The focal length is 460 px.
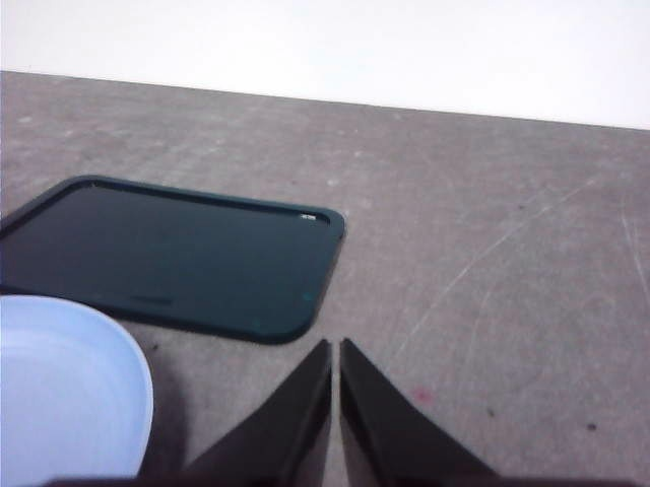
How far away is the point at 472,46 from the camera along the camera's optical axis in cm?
65.0

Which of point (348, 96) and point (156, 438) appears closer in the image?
point (156, 438)

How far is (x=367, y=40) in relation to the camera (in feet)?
2.19

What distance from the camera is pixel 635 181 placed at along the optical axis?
51.9 centimetres

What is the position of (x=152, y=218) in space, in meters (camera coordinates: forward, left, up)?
(0.387, 0.152, 0.020)

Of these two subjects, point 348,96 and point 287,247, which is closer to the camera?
point 287,247

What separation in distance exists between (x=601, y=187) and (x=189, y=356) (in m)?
0.46

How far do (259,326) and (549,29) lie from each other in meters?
0.58

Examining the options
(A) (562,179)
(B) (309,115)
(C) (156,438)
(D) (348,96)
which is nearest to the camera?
(C) (156,438)

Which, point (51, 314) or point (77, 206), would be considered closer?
point (51, 314)

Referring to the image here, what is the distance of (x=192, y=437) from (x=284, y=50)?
1.980 feet

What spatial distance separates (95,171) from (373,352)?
1.158ft

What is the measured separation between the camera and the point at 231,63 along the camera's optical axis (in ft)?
2.35

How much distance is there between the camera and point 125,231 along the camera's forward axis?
0.37m

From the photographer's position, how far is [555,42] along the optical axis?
0.63 meters

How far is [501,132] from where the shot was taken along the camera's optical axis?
0.64 metres

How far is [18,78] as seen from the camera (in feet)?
2.43

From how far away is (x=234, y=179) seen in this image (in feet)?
1.55

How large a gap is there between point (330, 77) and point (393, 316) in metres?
0.50

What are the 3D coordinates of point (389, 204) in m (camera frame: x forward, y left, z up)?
(0.445, -0.054, 0.037)

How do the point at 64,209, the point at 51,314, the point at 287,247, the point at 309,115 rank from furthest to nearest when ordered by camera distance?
the point at 309,115
the point at 64,209
the point at 287,247
the point at 51,314

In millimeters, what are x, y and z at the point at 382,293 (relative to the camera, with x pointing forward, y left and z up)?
(330, -35, -37)

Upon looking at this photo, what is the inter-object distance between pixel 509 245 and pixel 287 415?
350 mm
